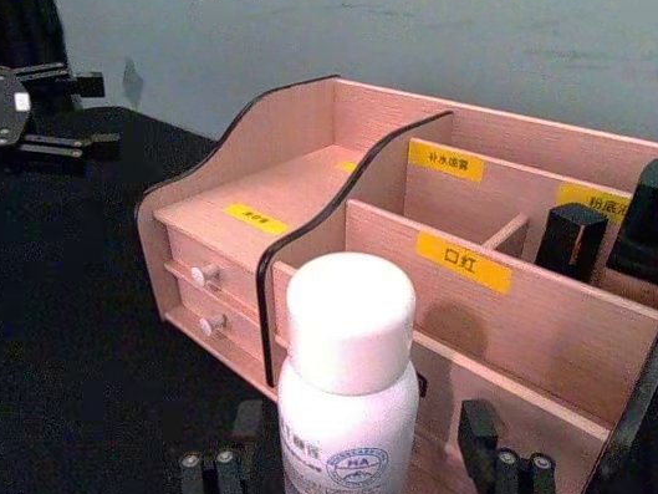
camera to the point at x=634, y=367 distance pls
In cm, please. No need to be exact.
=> 20 cm
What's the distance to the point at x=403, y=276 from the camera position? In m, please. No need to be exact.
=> 0.14 m
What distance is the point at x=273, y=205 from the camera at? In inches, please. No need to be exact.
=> 12 in
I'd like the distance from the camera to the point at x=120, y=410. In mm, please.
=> 278 mm
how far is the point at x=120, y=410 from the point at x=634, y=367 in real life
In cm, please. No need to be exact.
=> 26 cm
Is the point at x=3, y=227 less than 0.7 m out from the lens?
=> yes
